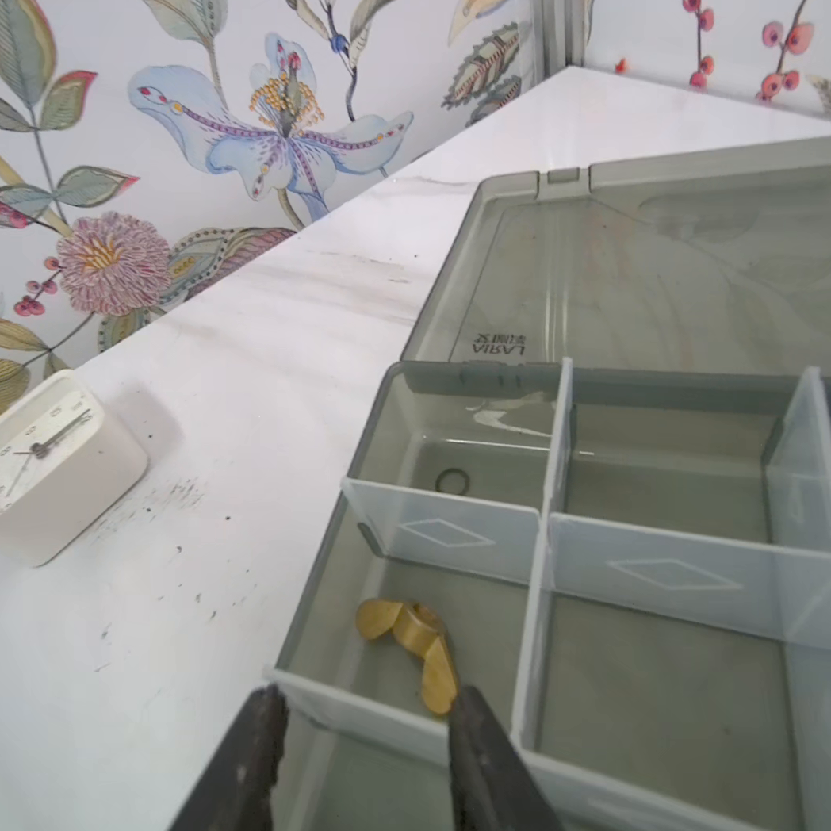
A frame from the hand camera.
### Making a two-panel strip of the brass wing nut at pixel (x=417, y=626) and the white clock at pixel (x=53, y=461) arranged as they are in the photo, which panel goes on the left, the white clock at pixel (x=53, y=461) or the brass wing nut at pixel (x=417, y=626)?
1: the white clock
2: the brass wing nut
1

### If the brass wing nut at pixel (x=417, y=626)'s image x-coordinate (increasing rightward) were mistakenly reported using the white clock at pixel (x=53, y=461)'s, would the value be too large or too small?
1: too large
2: too small
2

